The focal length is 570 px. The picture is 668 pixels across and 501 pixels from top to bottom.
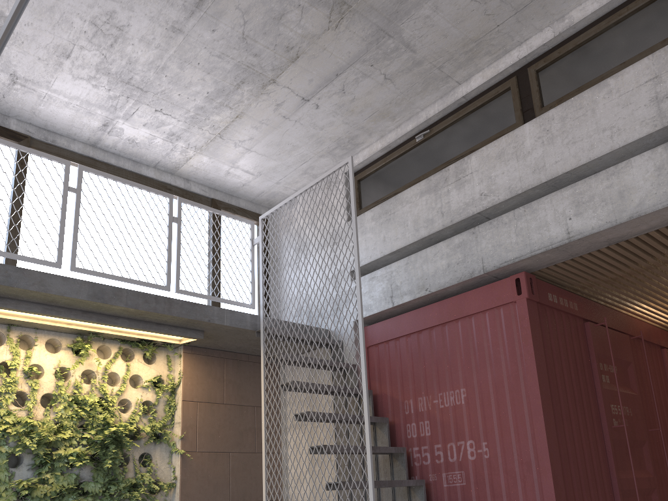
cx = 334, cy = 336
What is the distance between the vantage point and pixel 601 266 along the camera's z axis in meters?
4.84

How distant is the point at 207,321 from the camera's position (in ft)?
17.0

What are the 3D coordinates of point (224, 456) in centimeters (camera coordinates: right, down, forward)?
(-113, 123, 589)

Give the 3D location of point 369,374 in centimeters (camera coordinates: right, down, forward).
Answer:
(36, 39, 580)

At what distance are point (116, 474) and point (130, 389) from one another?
0.82 meters

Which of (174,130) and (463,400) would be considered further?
(174,130)

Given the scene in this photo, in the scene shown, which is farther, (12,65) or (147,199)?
(147,199)

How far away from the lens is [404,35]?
185 inches

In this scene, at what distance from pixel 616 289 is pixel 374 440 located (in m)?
2.67

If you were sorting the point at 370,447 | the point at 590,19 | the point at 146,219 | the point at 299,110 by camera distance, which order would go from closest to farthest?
1. the point at 370,447
2. the point at 590,19
3. the point at 299,110
4. the point at 146,219

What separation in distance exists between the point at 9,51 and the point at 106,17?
0.94 meters

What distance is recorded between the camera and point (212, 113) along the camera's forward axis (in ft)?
18.1

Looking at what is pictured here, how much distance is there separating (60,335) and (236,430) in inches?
77.1

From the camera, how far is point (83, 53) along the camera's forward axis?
15.5 ft

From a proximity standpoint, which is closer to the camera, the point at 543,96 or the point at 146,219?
the point at 543,96

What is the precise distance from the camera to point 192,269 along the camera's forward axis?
6.40 metres

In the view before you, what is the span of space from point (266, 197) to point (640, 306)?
441cm

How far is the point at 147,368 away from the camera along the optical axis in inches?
226

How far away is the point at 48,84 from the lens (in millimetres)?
5033

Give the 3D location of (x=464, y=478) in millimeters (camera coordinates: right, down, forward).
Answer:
(1090, 1188, 4791)

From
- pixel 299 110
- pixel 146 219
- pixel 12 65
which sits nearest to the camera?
pixel 12 65

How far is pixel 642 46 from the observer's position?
416cm

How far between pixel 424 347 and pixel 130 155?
3720 millimetres
